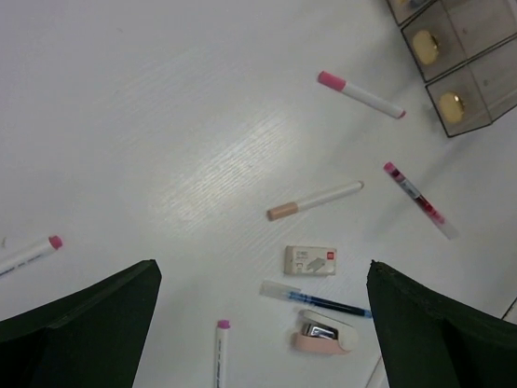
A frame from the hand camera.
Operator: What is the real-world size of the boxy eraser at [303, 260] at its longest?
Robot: 0.057 m
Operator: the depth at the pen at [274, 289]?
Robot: 0.389 m
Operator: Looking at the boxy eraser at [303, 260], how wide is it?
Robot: 0.029 m
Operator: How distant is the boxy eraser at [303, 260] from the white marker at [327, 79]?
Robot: 0.211 m
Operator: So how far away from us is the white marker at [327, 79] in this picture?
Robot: 0.423 m
